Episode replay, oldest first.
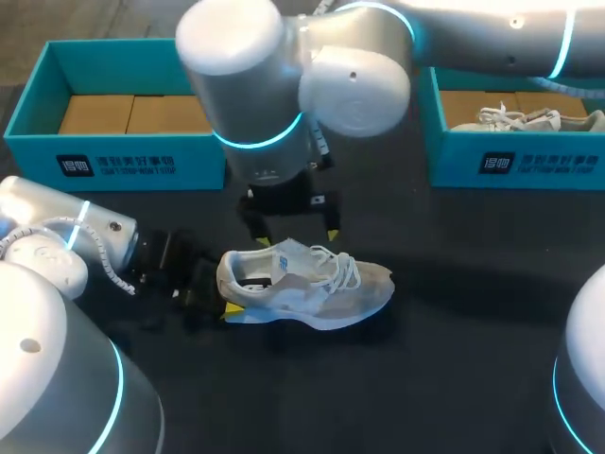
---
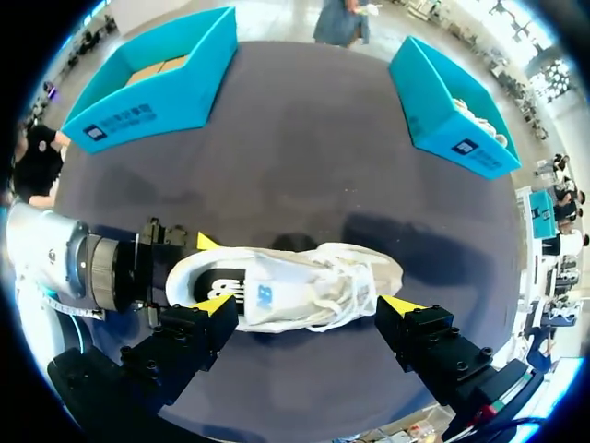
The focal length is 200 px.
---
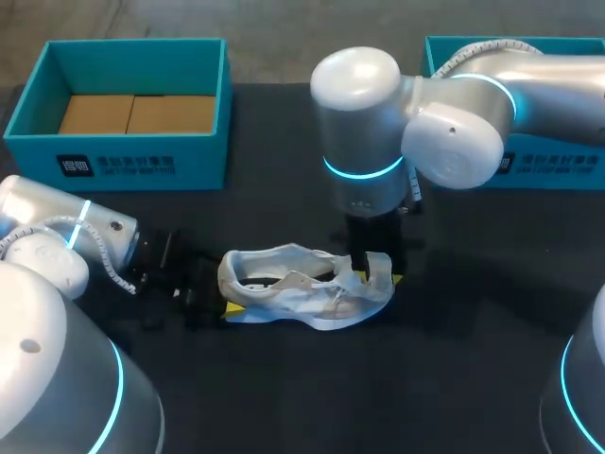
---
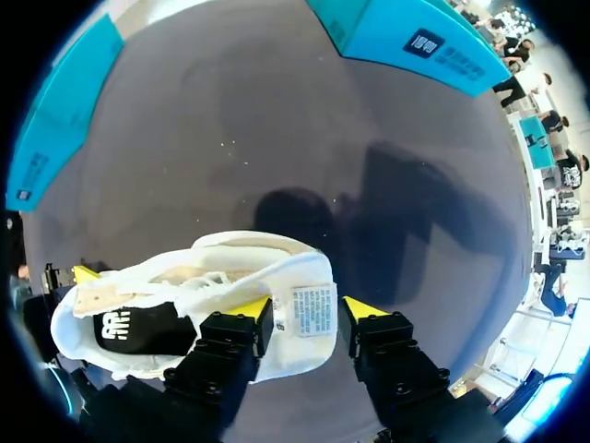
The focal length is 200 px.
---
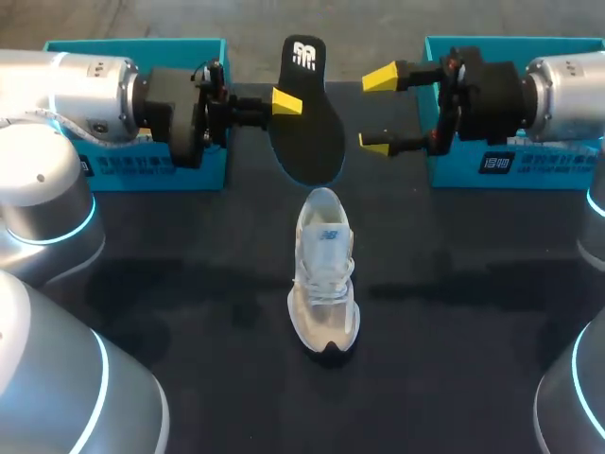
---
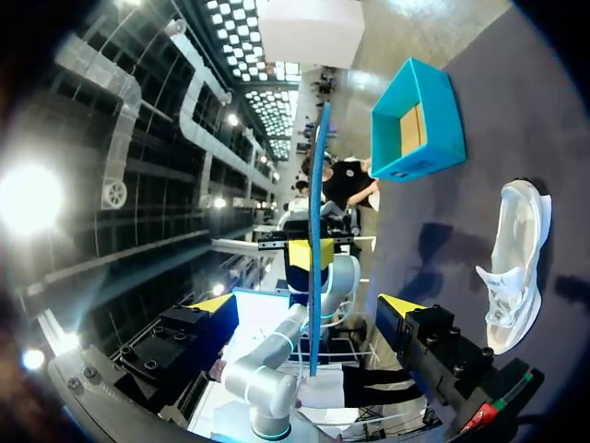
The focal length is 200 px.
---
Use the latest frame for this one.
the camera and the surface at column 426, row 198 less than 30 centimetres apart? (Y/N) N
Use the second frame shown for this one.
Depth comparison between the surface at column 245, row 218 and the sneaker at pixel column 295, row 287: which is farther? surface at column 245, row 218
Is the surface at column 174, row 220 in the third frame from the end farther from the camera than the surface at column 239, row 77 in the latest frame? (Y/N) N
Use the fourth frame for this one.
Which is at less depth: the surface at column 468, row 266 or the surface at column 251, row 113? surface at column 251, row 113
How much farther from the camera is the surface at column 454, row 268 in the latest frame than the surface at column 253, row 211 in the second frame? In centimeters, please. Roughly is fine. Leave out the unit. 11
